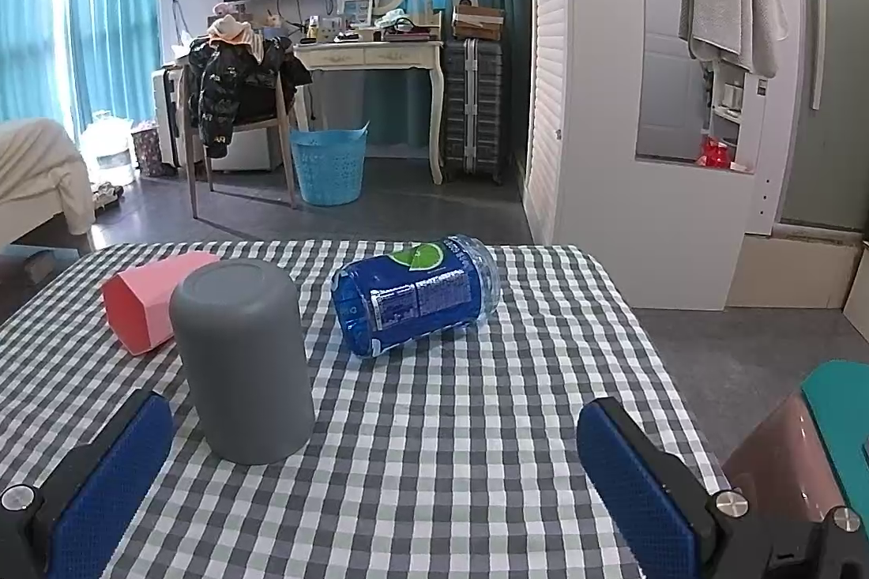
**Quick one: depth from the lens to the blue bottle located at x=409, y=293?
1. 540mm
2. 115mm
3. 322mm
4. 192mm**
3

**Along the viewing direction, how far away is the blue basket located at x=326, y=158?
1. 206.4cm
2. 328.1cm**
1

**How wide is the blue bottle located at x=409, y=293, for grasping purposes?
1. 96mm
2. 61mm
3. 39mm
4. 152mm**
2

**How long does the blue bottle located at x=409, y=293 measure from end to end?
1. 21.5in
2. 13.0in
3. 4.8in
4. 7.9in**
3

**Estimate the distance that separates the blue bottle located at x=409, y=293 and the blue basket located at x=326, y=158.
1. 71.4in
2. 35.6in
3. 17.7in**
1

